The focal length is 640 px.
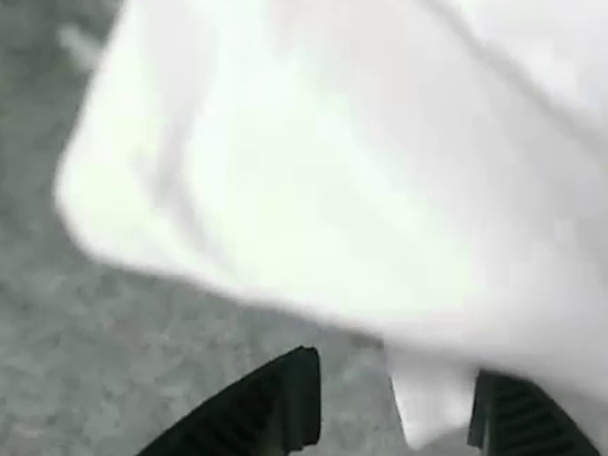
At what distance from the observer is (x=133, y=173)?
0.389 feet

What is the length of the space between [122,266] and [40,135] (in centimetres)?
3.0

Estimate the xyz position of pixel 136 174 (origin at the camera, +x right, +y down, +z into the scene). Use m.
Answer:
(-0.030, -0.009, 0.119)

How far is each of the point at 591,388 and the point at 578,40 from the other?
0.07 m

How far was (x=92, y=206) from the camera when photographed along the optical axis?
0.12 m

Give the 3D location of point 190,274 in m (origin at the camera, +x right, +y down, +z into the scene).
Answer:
(-0.023, 0.009, 0.130)

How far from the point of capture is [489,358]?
0.12 meters

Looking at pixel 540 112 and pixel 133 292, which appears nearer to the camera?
pixel 540 112

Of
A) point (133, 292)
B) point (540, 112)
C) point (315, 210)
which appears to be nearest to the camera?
point (540, 112)

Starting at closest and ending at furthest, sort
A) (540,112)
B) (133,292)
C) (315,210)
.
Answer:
1. (540,112)
2. (315,210)
3. (133,292)

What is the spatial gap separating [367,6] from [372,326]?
6.3cm

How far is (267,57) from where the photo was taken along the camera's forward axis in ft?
0.33

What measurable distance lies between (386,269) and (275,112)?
0.117 feet

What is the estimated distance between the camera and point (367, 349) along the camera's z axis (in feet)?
0.43

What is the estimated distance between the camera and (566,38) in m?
0.09

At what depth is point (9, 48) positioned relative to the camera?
0.11 meters

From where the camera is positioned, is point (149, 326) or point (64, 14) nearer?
point (64, 14)

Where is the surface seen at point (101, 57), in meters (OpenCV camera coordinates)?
(-0.032, -0.027, 0.107)

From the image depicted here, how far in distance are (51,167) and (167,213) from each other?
22 millimetres

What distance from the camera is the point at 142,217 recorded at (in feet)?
0.41

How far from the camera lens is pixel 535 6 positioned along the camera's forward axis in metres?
0.09

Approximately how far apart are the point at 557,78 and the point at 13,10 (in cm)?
8.3

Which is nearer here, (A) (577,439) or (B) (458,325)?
(A) (577,439)
